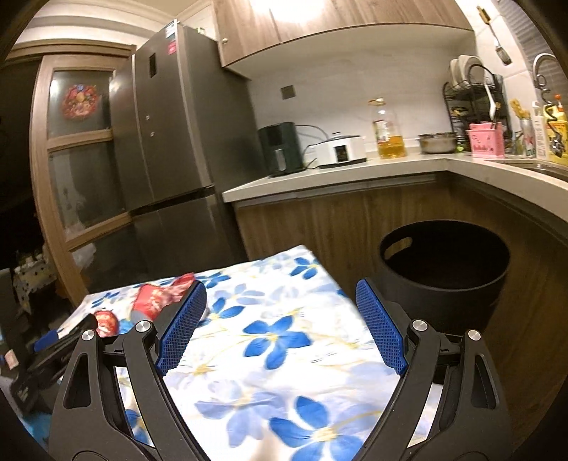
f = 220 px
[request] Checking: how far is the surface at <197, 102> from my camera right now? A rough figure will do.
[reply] 82 cm
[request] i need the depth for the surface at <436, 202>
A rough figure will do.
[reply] 69 cm
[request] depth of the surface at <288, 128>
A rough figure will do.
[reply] 115 cm
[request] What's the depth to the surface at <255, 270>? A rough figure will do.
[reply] 52 cm
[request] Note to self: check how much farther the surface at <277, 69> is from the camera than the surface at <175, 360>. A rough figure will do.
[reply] 111 cm
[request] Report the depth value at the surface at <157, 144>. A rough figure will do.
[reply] 87 cm
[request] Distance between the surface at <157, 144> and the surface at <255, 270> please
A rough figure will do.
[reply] 81 cm
